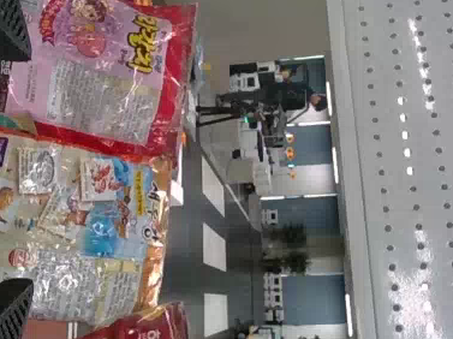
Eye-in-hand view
How far away from the viewer does the orange-and-white bag at (32, 225) sit? Answer: 36.5 centimetres
How far away from the viewer does the surface at (342, 43) sit? Answer: 43.8 centimetres
How far away from the viewer does the surface at (89, 148) sit? Answer: 41.4 centimetres
How far away from the viewer does the surface at (419, 130) sit? Answer: 40.9 centimetres
How far away from the viewer does the surface at (445, 137) sit? Answer: 40.5 centimetres
How far away from the viewer does the surface at (344, 98) sit? Answer: 42.5 centimetres
